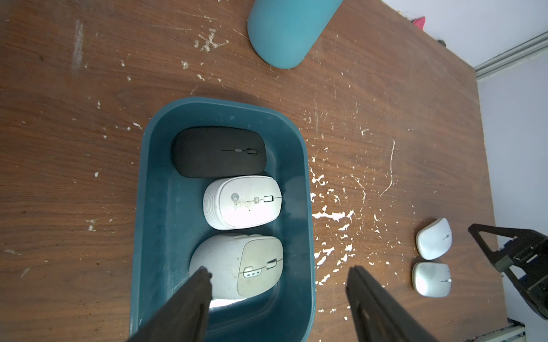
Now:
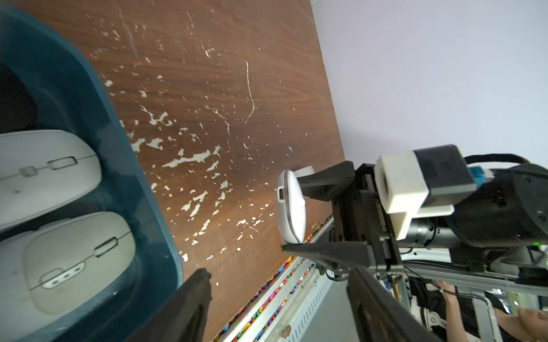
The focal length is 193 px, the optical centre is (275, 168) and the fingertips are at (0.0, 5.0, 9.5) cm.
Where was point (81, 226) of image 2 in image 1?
[267, 243]
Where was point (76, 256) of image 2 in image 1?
[259, 262]
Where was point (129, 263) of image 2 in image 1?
[275, 283]
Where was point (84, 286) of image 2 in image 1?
[255, 286]
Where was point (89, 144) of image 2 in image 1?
[280, 190]
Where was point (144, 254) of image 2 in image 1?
[284, 281]
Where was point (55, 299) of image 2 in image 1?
[244, 286]
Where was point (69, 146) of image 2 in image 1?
[273, 189]
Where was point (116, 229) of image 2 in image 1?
[278, 254]
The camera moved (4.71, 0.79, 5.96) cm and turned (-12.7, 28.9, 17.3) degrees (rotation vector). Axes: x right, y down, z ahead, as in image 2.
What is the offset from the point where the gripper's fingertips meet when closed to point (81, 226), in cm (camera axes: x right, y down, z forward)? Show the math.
Match in image 1: (267, 243)
Lens distortion: small
Corrected for the turn = (267, 243) rotated by (12.7, -28.9, -17.3) degrees = (183, 218)
Parallax in x = 183 − 81 = 102 px
Pixels from centre = 183 − 275 = -92 px
Depth = (focal length × move right − pixels from centre × move ahead) ÷ parallax = (193 × 4.71 − (-92) × 5.96) ÷ 102 = (909.03 − (-548.32)) ÷ 102 = 1457.35 ÷ 102 = 14.3 cm
Right of the camera ≈ -14.5 cm
Down from the camera ≈ 4.0 cm
From the fingertips = (right, down, depth) − fingertips = (-14.5, 4.0, 14.3) − (0.0, 5.0, 9.5) = (-14.5, -1.0, 4.8) cm
Is that point where the fingertips would close? no
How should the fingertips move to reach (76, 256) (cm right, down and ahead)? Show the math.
Match in image 1: (259, 262)
Lens distortion: small
Corrected for the turn = (259, 262) rotated by (12.7, -28.9, -17.3) degrees = (181, 238)
Parallax in x = 181 − 76 = 105 px
Pixels from centre = 181 − 275 = -94 px
Depth = (focal length × move right − pixels from centre × move ahead) ÷ parallax = (193 × 4.71 − (-94) × 5.96) ÷ 105 = (909.03 − (-560.24)) ÷ 105 = 1469.27 ÷ 105 = 14.0 cm
Right of the camera ≈ -14.6 cm
Down from the camera ≈ 6.0 cm
From the fingertips = (right, down, depth) − fingertips = (-14.6, 6.0, 14.0) − (0.0, 5.0, 9.5) = (-14.6, 1.0, 4.5) cm
Is that point where the fingertips would close? no
